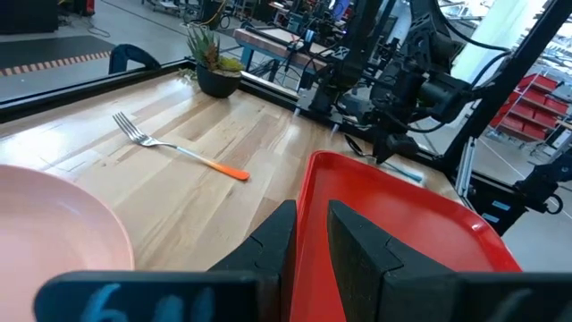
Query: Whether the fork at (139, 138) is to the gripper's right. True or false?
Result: false
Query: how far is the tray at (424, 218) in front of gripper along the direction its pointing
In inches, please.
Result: Estimated 12.8 in.
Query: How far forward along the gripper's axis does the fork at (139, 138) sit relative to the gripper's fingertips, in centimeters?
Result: The fork at (139, 138): 30.5 cm.
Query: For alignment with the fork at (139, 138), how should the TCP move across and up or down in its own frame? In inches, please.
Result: Shift 8.8 in to the left and 2.0 in down.
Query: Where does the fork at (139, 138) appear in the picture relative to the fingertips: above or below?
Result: In the picture, the fork at (139, 138) is above the fingertips.
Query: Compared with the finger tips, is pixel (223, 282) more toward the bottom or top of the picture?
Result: Pixel (223, 282) is closer to the bottom edge than the finger tips.
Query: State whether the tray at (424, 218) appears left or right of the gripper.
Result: It's right for the tray at (424, 218).
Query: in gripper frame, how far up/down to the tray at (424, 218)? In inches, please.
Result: The up/down offset of the tray at (424, 218) from the tool axis, in gripper coordinates, is 7.7 in down.
